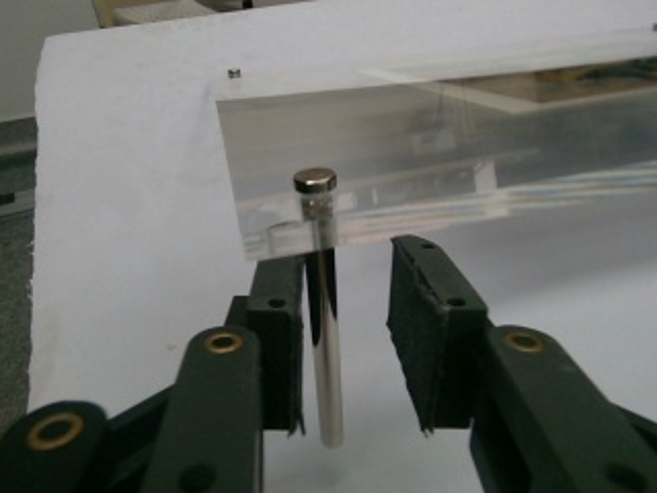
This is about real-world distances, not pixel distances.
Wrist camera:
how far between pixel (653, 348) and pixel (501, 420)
12.7 cm or so.
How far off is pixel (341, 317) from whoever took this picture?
Somewhere near 16.7 cm.
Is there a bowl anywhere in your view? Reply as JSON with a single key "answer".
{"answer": "no"}
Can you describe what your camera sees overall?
Two black gripper fingers reach in from the bottom over a white surface with a rough left edge. Between them is a shiny metal rod with a wider round cap, at the corner of a clear, see-through panel. The panel extends to the right, and a strip of grey floor shows at the left.
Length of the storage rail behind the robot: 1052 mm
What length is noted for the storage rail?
The storage rail is noted as 1052 mm long.
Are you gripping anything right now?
No, your fingers are open with a metal rod between them, and it isn't clamped.
